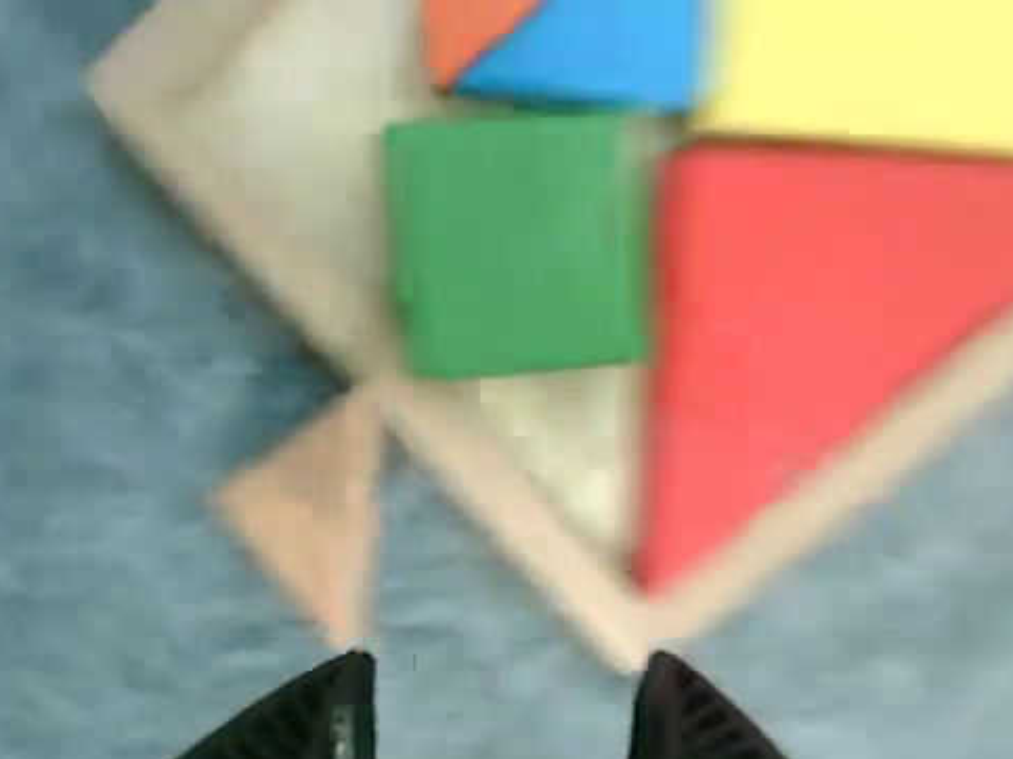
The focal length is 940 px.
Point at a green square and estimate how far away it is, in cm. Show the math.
Pixel: (514, 244)
Opposite edges: (386, 250), (648, 236)
Span in the image = √((648 - 386)² + (250 - 236)²) = 262 px
True span ≈ 3.8 cm
Distance = focal length · true span / span in the image = 940 · 3.8 / 262 = 13.6 cm
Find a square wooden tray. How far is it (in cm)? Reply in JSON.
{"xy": [246, 208], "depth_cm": 13.7}
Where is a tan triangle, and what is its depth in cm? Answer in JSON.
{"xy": [311, 516], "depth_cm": 15.3}
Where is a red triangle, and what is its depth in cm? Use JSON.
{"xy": [812, 313], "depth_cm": 13.8}
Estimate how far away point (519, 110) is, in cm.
13.7
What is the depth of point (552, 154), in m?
0.133
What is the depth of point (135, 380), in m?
0.152
